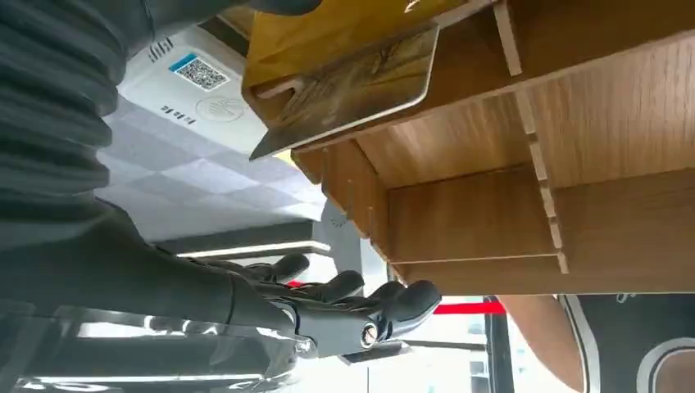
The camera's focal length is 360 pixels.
i need the depth for the wooden shelf located at x=524, y=205
Measure in mm. Roughly is fine. Reply in plain English. Its depth is about 199mm.
Give me the depth of point x=427, y=343. Measure in mm. Roughly is fine. Reply in plain English. It's 3633mm away.
Measure how far point x=640, y=282 and point x=447, y=210 are from each other. Measure in mm. Roughly is fine. Reply in plain English. They're about 104mm apart.
Find which of point x=404, y=246 and point x=292, y=237 lies farther from the camera. Reply in plain English. Point x=292, y=237 lies farther out.
quick check: point x=461, y=351 or point x=640, y=282 closer to cam? Reply in plain English. Should be point x=640, y=282.
